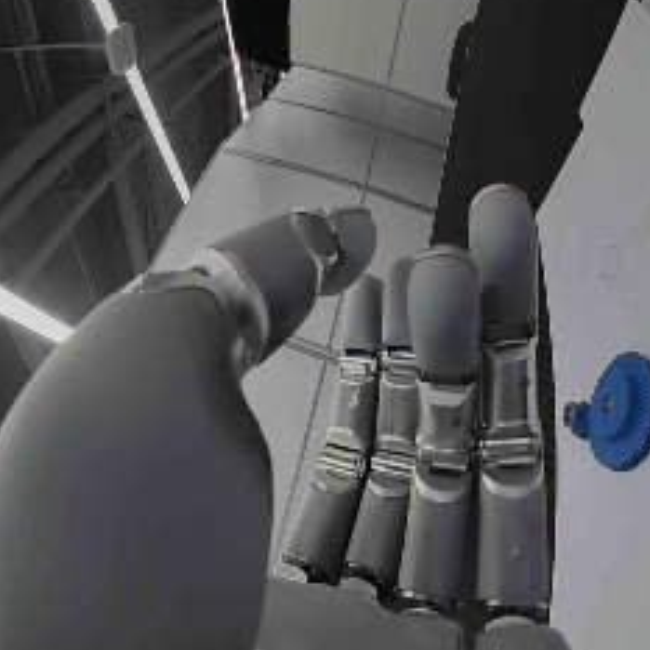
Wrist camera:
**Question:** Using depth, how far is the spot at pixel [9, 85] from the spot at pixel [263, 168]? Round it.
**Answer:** About 1.9 meters.

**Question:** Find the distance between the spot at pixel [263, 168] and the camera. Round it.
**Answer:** About 1.9 meters.

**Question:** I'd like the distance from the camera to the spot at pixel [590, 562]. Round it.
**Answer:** About 0.2 meters.

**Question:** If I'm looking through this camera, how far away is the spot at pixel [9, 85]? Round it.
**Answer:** About 1.8 meters.

